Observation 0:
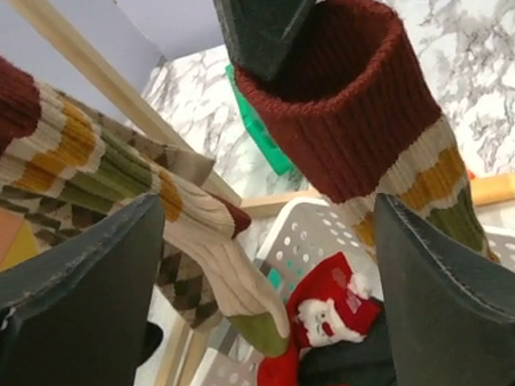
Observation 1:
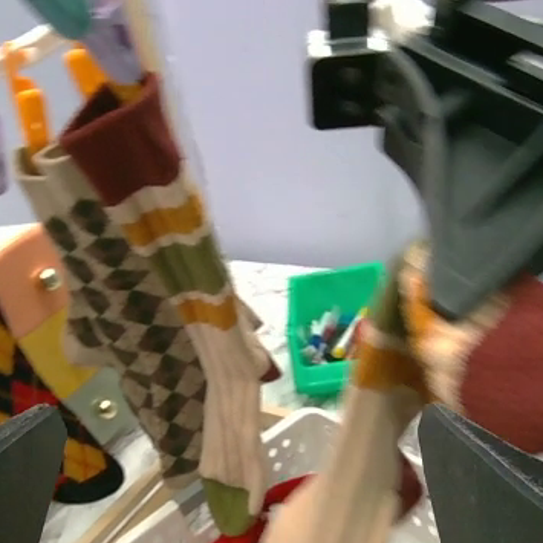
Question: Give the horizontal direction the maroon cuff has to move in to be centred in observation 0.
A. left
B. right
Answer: A

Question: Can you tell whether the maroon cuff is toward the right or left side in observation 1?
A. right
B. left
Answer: B

